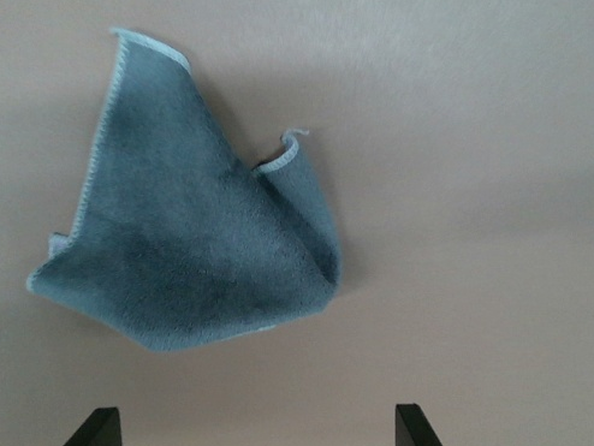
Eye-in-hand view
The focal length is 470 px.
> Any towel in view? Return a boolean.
true
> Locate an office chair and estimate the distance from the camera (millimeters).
not in frame
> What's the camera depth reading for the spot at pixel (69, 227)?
308 millimetres
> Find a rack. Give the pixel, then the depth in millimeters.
rack not found
